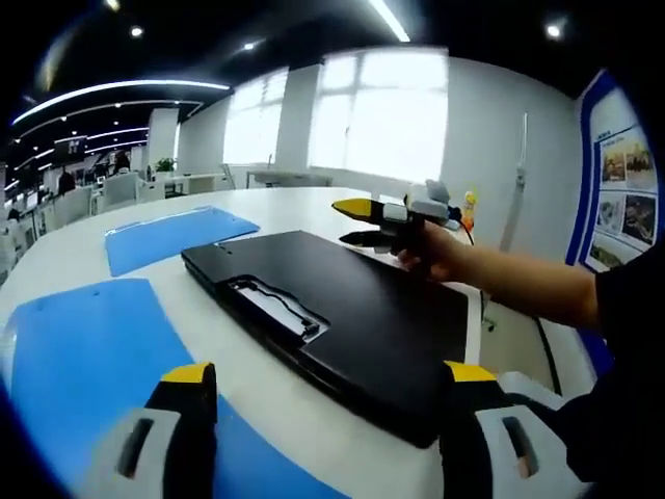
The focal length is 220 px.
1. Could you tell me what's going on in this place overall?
This looks like an office with a dark ceiling, strip lights and bright windows. On a white table in the foreground lie a black case with a clip and some flat blue items, and a person on the right is holding a gripper device with yellow-tipped jaws over the table. More desks stretch away in the background on the left.
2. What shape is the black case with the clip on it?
Flat and rectangular
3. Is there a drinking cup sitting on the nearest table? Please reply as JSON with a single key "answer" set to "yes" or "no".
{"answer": "no"}
4. closer to camera: the surface at (164,186) or the black folder at (343,312)?
black folder at (343,312)
5. Find the distance between the surface at (352,264) and the camera. (Unit: inches) Digits only.
11.8
6. Check whether the distance from the camera to the surface at (200,119) is below 330 inches. True or false?
true
7. Tell which is farther away: the surface at (362,382) or the surface at (180,398).
surface at (362,382)
